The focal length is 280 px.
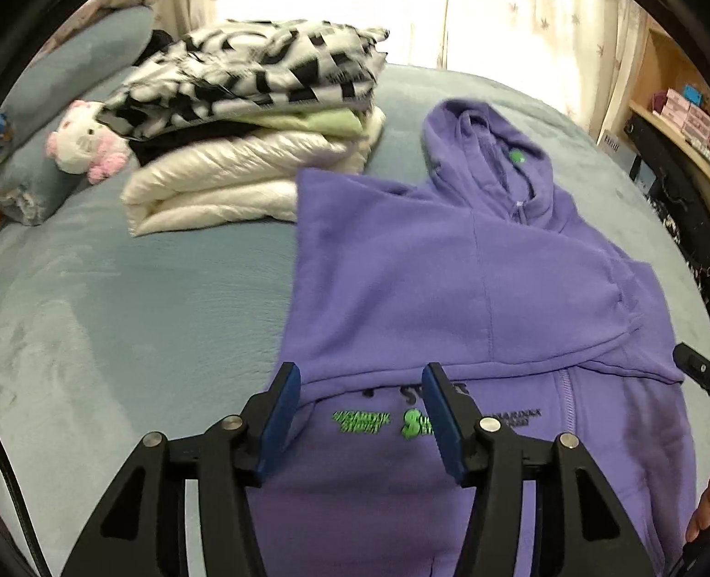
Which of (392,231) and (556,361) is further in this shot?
(392,231)

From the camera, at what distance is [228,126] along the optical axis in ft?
0.714

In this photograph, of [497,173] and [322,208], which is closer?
[322,208]

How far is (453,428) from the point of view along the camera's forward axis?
75 mm

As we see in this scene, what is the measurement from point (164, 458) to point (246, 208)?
0.259 metres

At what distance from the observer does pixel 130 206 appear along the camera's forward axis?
0.243 meters

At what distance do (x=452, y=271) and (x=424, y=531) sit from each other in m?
0.193

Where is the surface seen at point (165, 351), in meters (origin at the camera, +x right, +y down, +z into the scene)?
(-0.170, 0.055, 0.208)

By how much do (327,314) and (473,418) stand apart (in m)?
0.133

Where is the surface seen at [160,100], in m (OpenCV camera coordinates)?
(-0.183, -0.179, 0.174)

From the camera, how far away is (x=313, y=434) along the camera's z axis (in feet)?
0.507

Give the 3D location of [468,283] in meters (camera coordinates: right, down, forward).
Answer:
(0.092, -0.005, 0.217)

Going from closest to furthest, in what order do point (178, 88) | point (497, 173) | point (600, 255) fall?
point (178, 88)
point (600, 255)
point (497, 173)

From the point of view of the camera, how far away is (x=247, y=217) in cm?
28.1

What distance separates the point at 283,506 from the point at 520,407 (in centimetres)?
16.6

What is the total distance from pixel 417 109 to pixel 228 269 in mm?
500

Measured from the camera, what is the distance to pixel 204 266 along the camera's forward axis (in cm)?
26.1

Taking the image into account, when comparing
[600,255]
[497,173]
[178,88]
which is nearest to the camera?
[178,88]

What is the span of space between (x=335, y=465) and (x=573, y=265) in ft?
0.982

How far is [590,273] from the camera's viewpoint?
0.774 ft

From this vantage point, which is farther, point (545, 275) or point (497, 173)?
point (497, 173)

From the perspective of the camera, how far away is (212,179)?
239 mm

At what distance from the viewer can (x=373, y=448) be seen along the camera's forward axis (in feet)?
0.481
